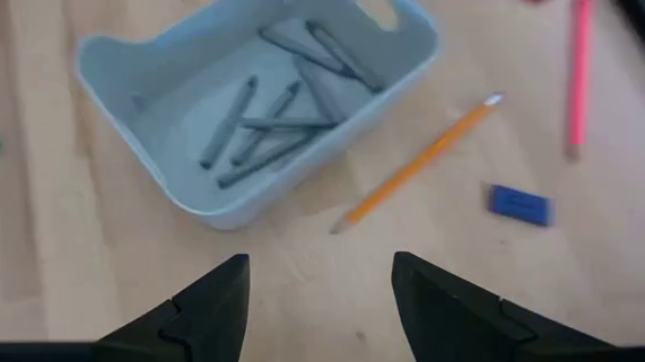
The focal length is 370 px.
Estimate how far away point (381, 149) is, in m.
0.29
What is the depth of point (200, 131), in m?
0.28
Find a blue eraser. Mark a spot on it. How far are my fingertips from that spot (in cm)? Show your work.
Where the fingertips would meet: pixel (320, 266), depth ≈ 10.9 cm
Blue eraser: pixel (517, 204), depth ≈ 27.6 cm
Ahead = object depth - fingertip depth = 27.6 - 10.9 = 16.7 cm
Right of the fingertips ≈ 16.7 cm
Down from the fingertips ≈ -1.8 cm
Distance = sqrt(ahead^2 + right^2 + down^2) = sqrt(16.7^2 + 16.7^2 + (-1.8)^2) = 23.7 cm
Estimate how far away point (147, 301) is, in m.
0.25
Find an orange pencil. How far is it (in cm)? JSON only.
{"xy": [369, 203], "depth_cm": 27.3}
